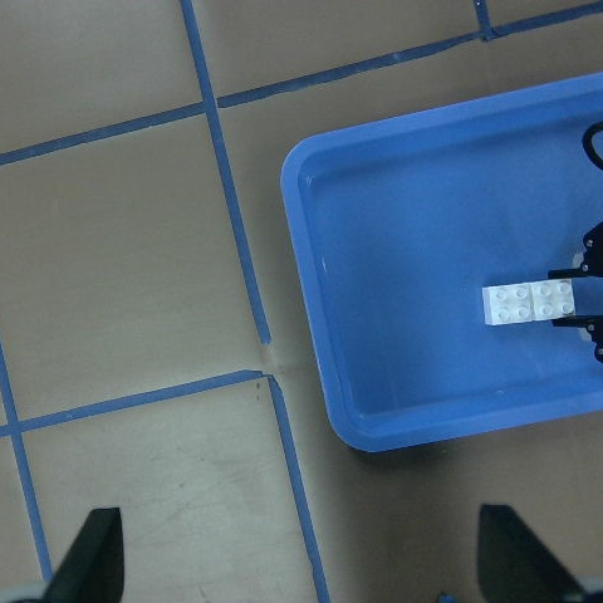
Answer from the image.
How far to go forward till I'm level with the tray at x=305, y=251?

Roughly 33.1 centimeters ahead of the tips.

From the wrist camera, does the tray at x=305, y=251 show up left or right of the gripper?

It's right for the tray at x=305, y=251.

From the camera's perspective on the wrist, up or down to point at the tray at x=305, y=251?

That's a move up.

